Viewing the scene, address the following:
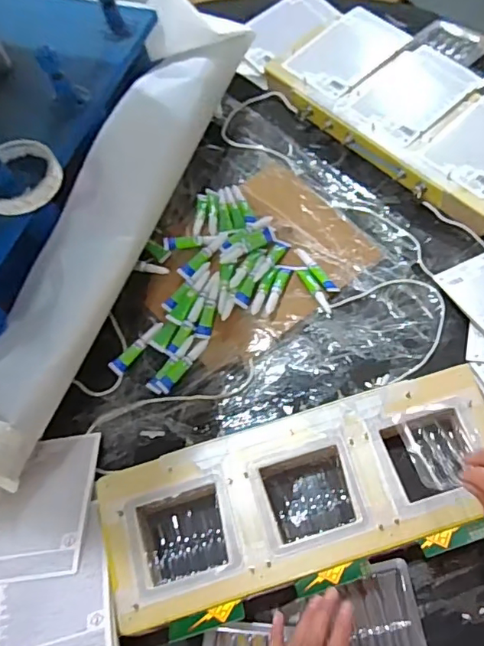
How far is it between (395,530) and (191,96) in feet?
1.994

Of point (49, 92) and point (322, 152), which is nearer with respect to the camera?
point (49, 92)

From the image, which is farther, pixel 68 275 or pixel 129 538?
pixel 68 275

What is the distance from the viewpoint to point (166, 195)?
755 mm

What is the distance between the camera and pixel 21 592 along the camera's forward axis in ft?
1.696

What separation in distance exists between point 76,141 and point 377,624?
634mm

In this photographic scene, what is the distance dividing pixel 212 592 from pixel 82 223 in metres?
0.442

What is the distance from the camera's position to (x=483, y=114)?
0.730 meters

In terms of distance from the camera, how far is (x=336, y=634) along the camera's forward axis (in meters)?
0.378

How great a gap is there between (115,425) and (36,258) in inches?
8.07

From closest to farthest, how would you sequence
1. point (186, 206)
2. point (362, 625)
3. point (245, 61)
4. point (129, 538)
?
point (362, 625) → point (129, 538) → point (186, 206) → point (245, 61)

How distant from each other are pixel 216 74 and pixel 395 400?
0.538 meters

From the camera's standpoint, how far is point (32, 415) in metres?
0.603

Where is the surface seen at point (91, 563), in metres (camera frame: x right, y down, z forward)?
(-0.151, 0.249, 0.520)

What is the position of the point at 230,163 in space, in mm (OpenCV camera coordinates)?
(-5, -217, 832)

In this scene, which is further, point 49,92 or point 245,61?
point 245,61

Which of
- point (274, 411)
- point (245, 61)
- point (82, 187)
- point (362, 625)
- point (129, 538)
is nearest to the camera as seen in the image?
point (362, 625)

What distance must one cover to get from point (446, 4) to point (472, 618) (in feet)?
8.079

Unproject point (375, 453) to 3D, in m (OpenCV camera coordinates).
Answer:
(0.142, 0.139, 0.514)

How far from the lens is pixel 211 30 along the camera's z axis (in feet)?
2.652

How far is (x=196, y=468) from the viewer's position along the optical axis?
0.549 metres

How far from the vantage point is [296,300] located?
67.2 centimetres

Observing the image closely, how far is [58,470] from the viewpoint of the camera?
61.1 cm
